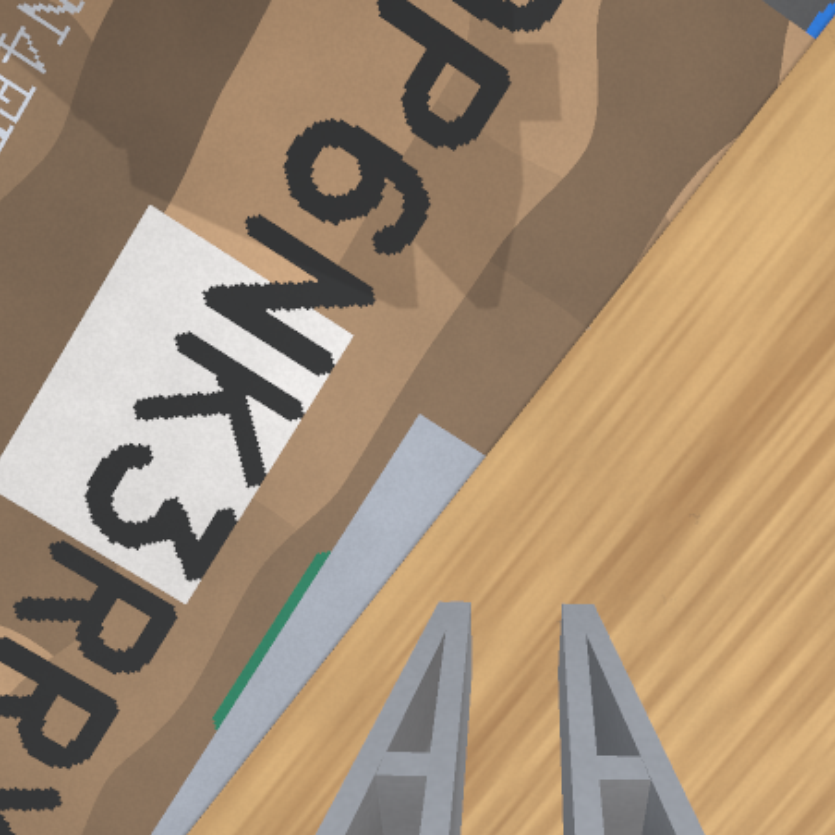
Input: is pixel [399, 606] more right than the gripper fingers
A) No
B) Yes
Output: A
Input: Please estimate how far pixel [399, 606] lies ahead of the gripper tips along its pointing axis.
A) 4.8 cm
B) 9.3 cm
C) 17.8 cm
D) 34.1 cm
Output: A
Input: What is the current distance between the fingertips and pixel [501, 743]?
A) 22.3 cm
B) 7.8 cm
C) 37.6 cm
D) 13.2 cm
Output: B
